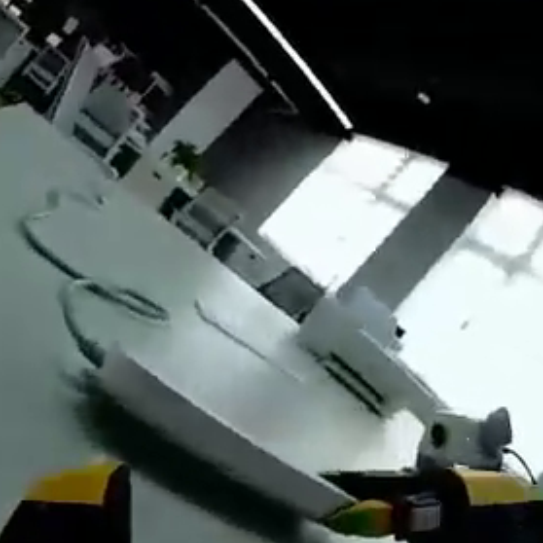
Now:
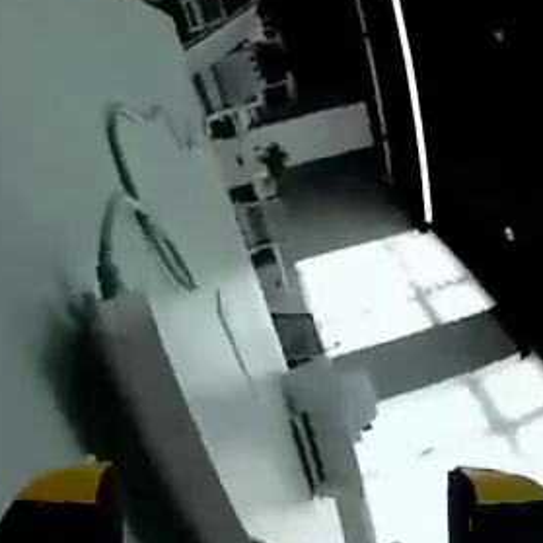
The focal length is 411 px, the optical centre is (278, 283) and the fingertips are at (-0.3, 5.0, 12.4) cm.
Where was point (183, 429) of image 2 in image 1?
[213, 429]
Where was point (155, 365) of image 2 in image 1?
[162, 396]
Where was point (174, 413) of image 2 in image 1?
[199, 422]
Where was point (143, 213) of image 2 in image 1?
[94, 285]
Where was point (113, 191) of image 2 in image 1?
[59, 283]
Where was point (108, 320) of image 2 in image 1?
[108, 382]
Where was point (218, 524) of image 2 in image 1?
[280, 479]
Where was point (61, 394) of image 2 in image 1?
[108, 445]
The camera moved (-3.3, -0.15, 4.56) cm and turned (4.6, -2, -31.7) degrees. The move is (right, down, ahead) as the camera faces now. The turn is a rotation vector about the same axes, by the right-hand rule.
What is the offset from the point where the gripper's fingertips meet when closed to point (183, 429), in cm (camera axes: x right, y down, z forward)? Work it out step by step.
Match in image 1: (213, 429)
Lens distortion: too large to triangulate
Depth by eye ≈ 18.0 cm
Right of the camera ≈ -4.4 cm
Down from the camera ≈ 6.8 cm
From the fingertips = (right, down, depth) − fingertips = (-4.4, 6.8, 18.0) − (-0.3, 5.0, 12.4) = (-4.1, 1.8, 5.6) cm
If I closed now, would that point be between the fingertips? no
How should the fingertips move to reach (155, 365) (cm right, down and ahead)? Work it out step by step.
Match in image 1: (162, 396)
Lens distortion: too large to triangulate
Depth by eye ≈ 17.4 cm
Right of the camera ≈ -5.5 cm
Down from the camera ≈ 3.6 cm
From the fingertips = (right, down, depth) − fingertips = (-5.5, 3.6, 17.4) − (-0.3, 5.0, 12.4) = (-5.2, -1.4, 5.0) cm
If I closed now, would that point be between the fingertips? no
